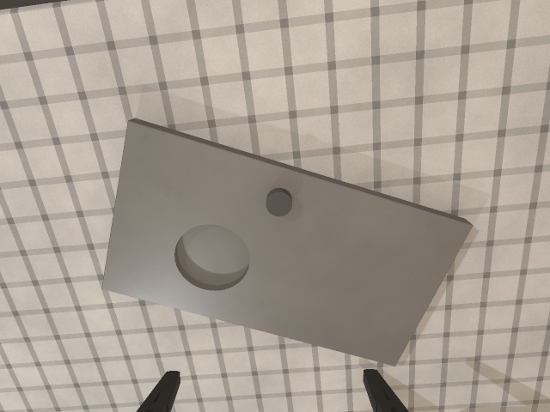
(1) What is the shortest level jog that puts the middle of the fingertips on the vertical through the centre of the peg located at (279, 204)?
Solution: 0.04 m
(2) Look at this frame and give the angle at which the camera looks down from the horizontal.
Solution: 69°
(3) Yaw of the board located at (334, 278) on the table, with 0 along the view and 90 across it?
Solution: 77°
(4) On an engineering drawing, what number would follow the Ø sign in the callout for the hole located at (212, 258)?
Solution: 0.05 m
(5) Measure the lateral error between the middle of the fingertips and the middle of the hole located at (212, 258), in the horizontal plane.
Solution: 0.04 m
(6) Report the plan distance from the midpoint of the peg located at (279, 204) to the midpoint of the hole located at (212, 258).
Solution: 0.06 m
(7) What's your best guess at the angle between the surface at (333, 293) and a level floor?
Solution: 0°
